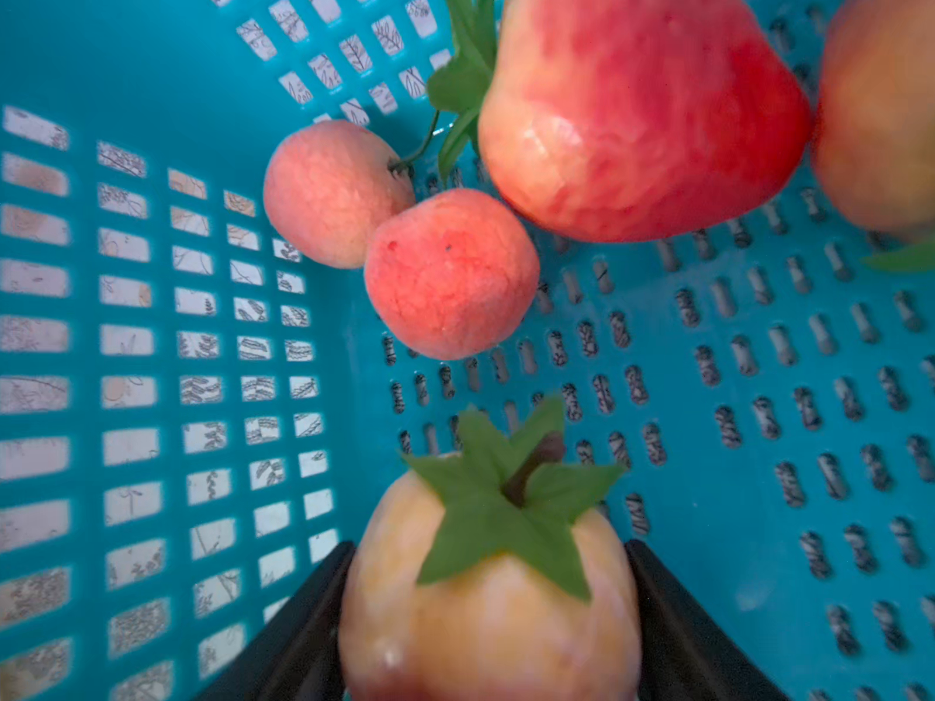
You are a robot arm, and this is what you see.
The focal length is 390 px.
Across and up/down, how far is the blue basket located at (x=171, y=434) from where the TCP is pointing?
6.8 centimetres left, 3.3 centimetres up.
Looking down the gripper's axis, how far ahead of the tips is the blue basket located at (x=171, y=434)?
0.6 centimetres.
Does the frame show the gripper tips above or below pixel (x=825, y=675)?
Above.
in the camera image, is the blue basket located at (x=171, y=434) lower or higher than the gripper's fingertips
Higher.
